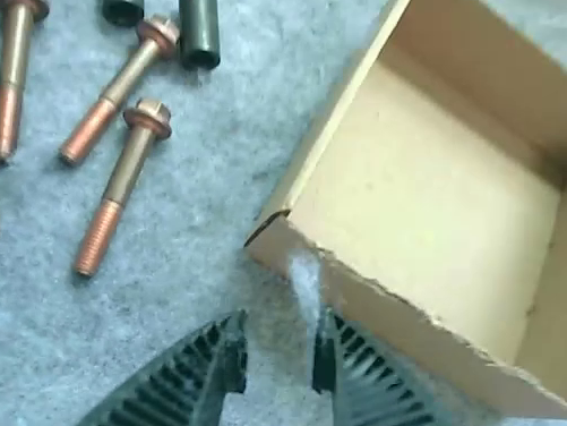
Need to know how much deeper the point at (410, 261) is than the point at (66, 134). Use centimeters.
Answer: approximately 3.8 centimeters
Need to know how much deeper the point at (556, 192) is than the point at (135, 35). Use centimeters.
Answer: approximately 6.3 centimeters
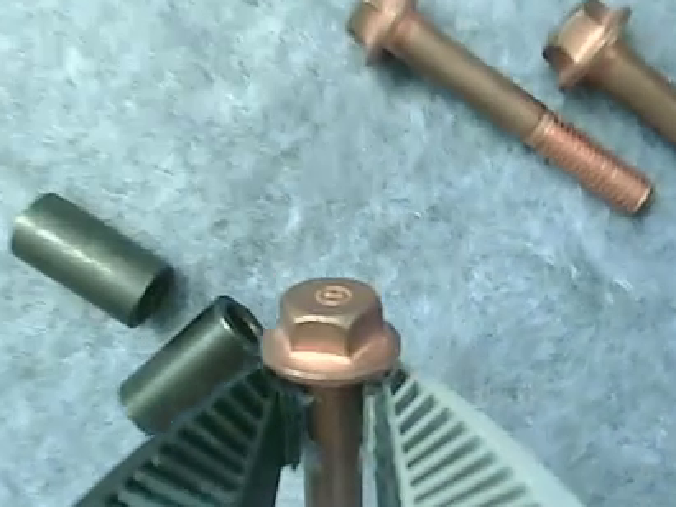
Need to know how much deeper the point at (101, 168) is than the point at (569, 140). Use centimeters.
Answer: approximately 2.7 centimeters
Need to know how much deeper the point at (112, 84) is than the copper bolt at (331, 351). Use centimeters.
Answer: approximately 7.7 centimeters
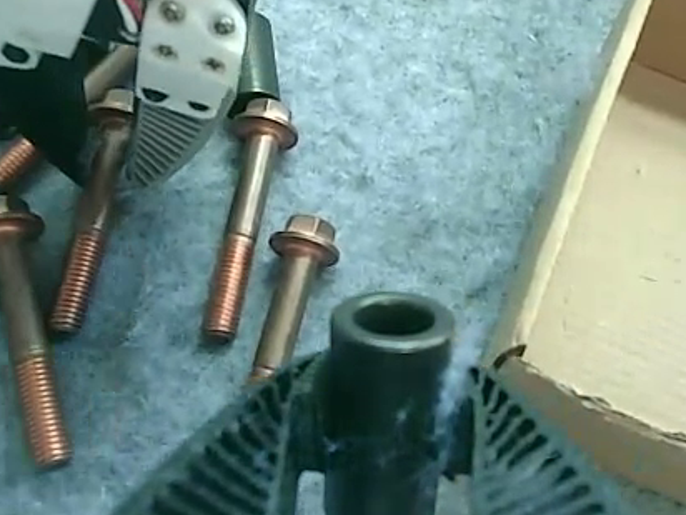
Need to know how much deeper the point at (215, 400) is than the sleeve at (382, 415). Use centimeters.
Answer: approximately 10.1 centimeters
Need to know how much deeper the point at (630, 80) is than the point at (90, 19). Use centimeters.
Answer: approximately 10.3 centimeters
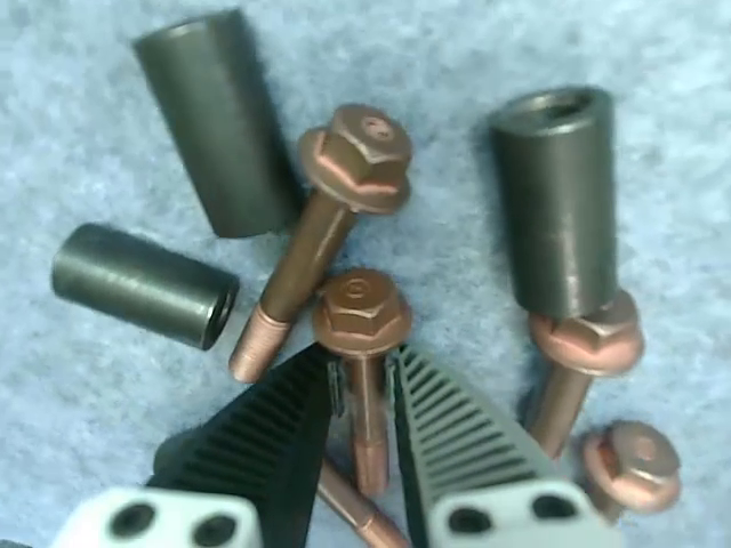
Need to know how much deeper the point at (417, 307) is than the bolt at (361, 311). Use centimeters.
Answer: approximately 2.1 centimeters
